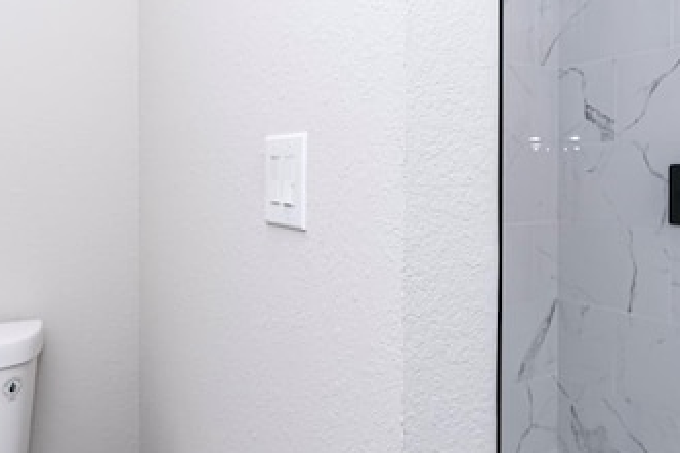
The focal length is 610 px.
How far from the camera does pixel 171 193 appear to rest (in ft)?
4.17

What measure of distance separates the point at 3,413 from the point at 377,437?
3.12 ft

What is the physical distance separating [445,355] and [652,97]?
0.88 metres

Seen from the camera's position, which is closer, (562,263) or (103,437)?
(562,263)

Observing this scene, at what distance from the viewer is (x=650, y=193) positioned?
1.22m

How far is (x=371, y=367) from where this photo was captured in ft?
2.10

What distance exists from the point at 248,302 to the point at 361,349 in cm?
31

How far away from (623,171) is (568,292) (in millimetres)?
269

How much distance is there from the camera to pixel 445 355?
0.61 meters

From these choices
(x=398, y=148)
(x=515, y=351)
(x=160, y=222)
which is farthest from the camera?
(x=160, y=222)

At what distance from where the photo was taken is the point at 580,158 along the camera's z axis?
1.22 meters

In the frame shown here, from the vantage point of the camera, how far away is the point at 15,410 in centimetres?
128

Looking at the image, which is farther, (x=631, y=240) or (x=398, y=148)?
(x=631, y=240)

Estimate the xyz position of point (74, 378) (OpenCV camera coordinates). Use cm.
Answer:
(-62, 35, 148)

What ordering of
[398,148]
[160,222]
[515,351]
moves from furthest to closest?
[160,222]
[515,351]
[398,148]

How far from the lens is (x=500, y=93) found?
636mm

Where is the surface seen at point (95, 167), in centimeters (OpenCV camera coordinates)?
(-58, -14, 146)

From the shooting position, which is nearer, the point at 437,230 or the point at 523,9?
the point at 437,230

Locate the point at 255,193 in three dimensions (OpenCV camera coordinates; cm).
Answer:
(-12, -5, 88)

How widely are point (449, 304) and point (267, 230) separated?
329mm

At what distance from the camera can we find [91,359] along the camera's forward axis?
1.50m

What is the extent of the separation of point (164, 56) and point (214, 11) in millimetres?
315

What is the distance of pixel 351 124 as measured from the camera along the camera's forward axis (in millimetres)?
654
